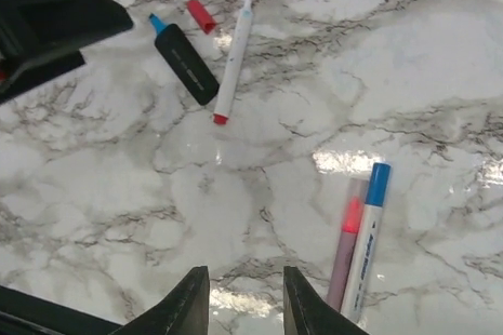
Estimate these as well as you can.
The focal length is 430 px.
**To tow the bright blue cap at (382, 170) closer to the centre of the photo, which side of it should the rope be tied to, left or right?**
left

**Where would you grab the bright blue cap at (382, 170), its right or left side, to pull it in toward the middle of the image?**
left

